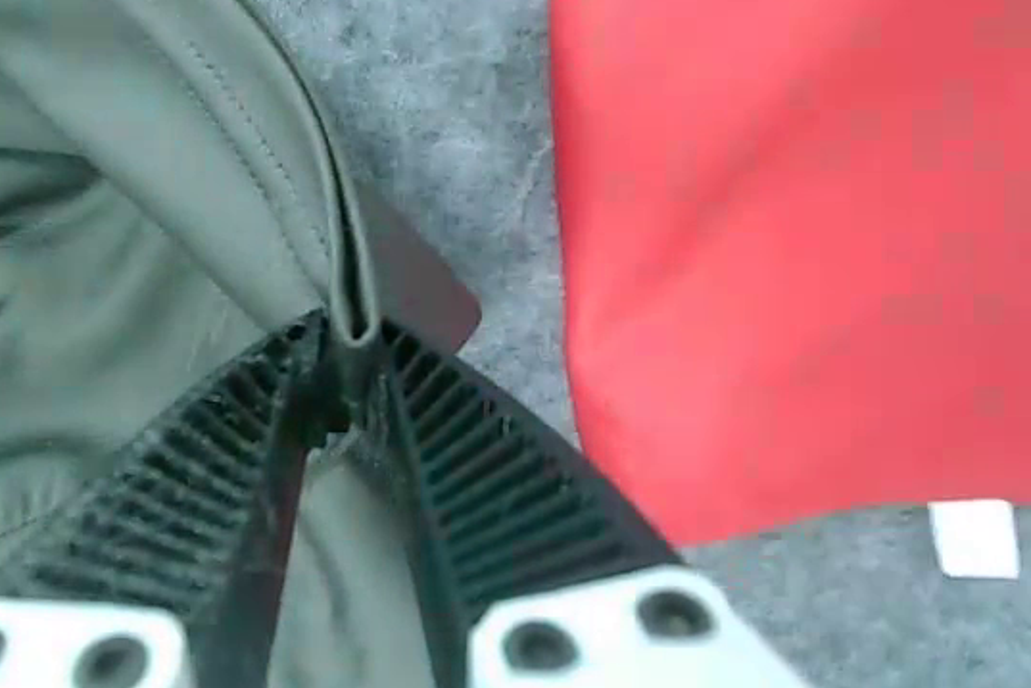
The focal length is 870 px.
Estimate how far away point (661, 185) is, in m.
0.186
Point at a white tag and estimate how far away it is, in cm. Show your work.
Location: (972, 531)
Endpoints: (934, 539), (1016, 539)
Size in the image = 1016 - 934 = 82 px
Physical size ≈ 1.8 cm
Depth = focal length × physical size / size in the image = 870 × 1.8 / 82 = 19.1 cm
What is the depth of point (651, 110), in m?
0.185
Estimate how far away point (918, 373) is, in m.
0.182
